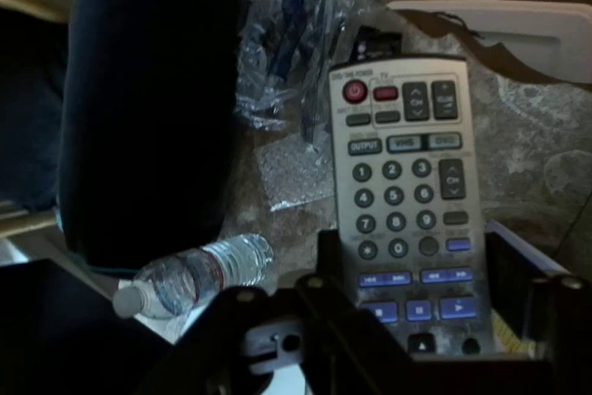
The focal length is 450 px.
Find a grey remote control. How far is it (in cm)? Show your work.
Pixel: (407, 184)
Edges: (337, 213), (480, 201)
Span in the image = √((480 - 337)² + (213 - 201)²) = 144 px
True span ≈ 4.8 cm
Depth = focal length × true span / span in the image = 450 × 4.8 / 144 = 15.0 cm
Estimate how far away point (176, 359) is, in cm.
9.3
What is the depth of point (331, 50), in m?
0.458
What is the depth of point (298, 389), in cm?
57.4
